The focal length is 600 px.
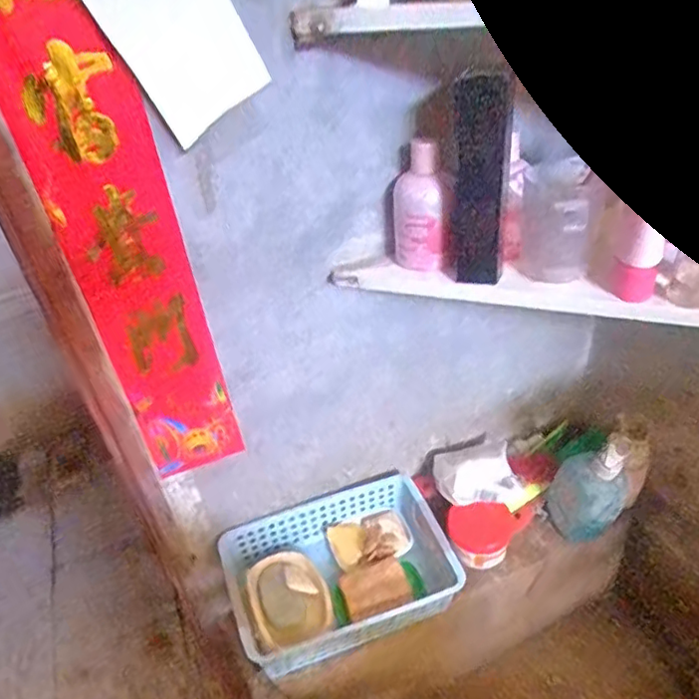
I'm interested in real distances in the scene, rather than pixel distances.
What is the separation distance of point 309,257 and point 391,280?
88 mm

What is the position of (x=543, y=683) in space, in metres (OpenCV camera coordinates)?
(0.264, 0.455, 0.819)

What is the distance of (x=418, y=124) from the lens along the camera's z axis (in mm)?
569

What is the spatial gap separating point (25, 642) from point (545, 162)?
1699 millimetres

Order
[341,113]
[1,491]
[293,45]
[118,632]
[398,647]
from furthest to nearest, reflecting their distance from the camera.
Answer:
[1,491], [118,632], [398,647], [341,113], [293,45]

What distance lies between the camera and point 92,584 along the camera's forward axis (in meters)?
1.56

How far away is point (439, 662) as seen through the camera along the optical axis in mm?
788

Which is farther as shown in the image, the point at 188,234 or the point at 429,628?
the point at 429,628

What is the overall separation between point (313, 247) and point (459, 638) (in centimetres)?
54.4

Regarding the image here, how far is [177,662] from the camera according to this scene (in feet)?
4.63

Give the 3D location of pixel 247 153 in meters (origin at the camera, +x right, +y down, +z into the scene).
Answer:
(-0.089, -0.171, 0.525)

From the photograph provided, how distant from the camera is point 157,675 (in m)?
1.41

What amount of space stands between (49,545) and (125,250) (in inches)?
55.98

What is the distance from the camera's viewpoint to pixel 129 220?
20.79 inches

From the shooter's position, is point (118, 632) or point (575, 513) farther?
point (118, 632)

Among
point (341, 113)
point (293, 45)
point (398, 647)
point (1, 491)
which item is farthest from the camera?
point (1, 491)

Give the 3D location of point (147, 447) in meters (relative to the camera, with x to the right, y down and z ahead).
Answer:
(-0.220, 0.107, 0.656)

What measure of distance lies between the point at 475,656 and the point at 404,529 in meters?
0.21

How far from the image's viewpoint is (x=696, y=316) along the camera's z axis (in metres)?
0.51

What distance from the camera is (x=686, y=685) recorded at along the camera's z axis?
77.0 cm

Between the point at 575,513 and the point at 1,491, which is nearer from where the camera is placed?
the point at 575,513

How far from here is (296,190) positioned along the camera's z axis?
0.57m

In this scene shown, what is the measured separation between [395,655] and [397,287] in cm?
46.7
